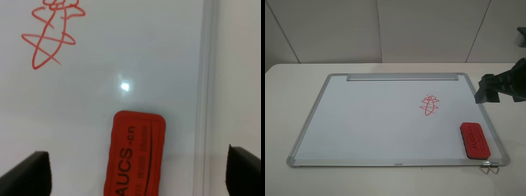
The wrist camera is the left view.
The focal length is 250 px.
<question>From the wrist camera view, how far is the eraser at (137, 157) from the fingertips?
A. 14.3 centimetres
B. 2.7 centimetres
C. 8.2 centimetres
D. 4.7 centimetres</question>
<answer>A</answer>
